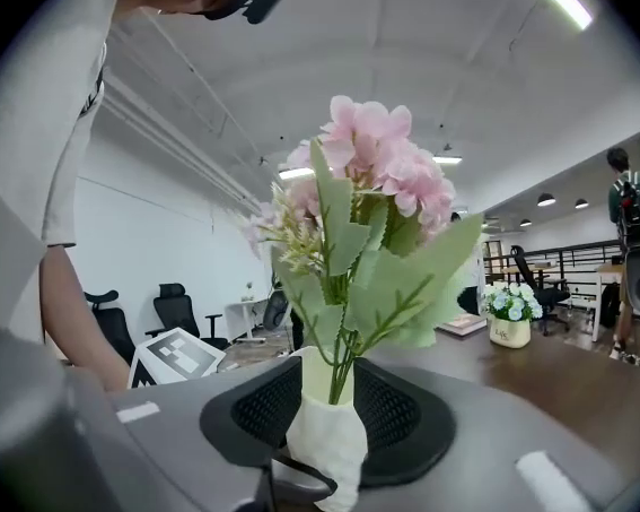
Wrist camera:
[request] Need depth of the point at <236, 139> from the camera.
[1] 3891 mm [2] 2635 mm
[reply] 2
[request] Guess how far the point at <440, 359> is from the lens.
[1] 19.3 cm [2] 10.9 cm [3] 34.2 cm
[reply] 3
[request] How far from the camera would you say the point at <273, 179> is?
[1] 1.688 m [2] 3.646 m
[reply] 2
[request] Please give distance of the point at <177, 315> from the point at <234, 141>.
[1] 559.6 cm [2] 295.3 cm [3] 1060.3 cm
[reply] 2
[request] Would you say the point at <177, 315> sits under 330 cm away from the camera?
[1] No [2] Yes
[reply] 2
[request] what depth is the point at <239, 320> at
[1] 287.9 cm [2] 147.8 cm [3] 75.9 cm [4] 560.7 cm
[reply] 1
